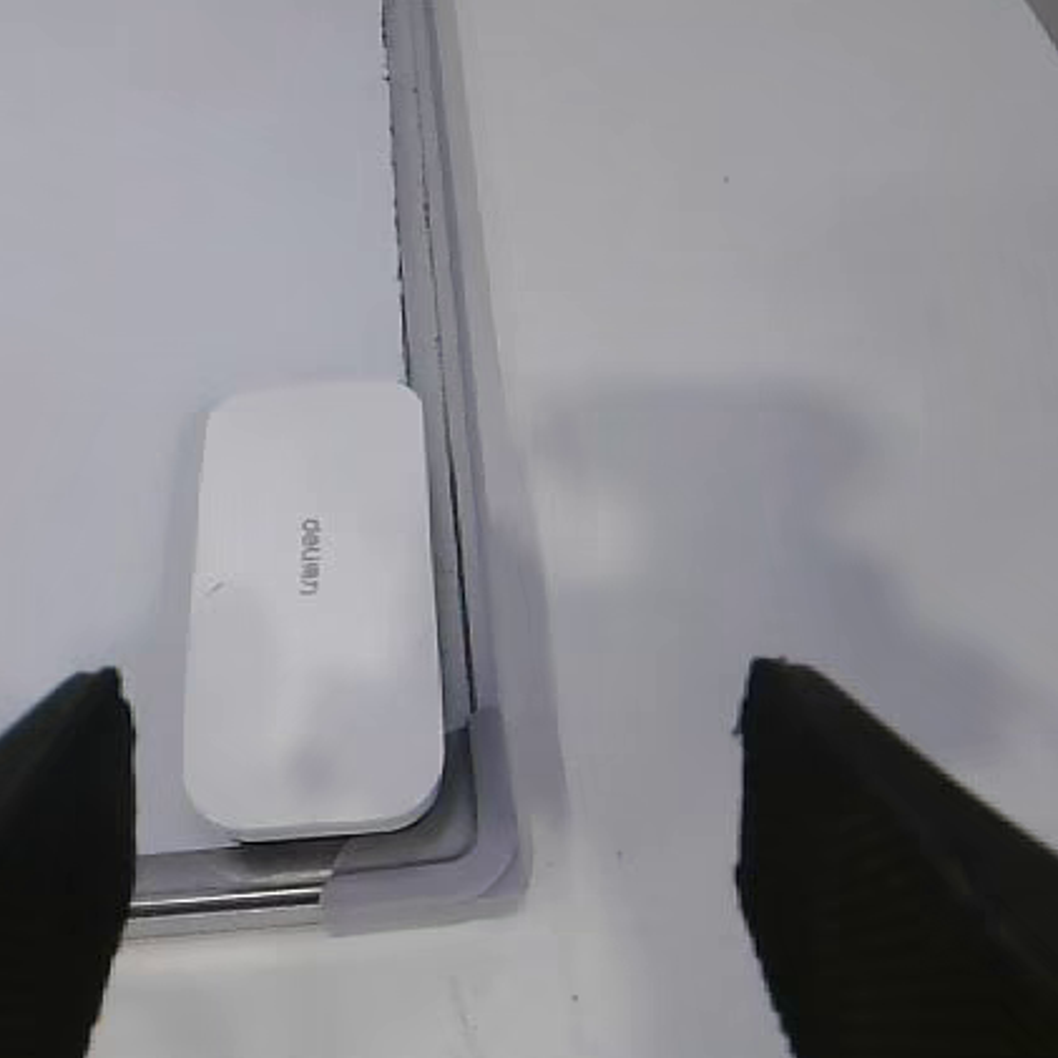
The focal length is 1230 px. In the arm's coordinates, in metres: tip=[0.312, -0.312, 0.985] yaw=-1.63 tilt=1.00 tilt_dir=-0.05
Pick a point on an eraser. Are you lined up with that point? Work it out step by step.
Eraser: at (317, 604)
Going straight down, the gripper lands at: (421, 1055)
Offset right in the image ≈ -0.026 m
Offset up in the image ≈ 0.096 m
Image right, in the arm's axes = (cos(yaw), sin(yaw)) = (cos(-1.63), sin(-1.63)) = (-0.059, -0.998)
Image up, in the arm's axes = (-sin(yaw), cos(yaw)) = (0.998, -0.059)
Move = offset right × image right + offset up × image up = -0.026 × (-0.059, -0.998) + 0.096 × (0.998, -0.059) = (0.097, 0.020) m
Target = tip + move = (0.312, -0.312) + (0.097, 0.020) = (0.409, -0.292) m
Distance to move = √(0.097² + 0.020²) = 0.099 m
Lined up (within 0.02 m)? 0.099 ≥ 0.02, so no
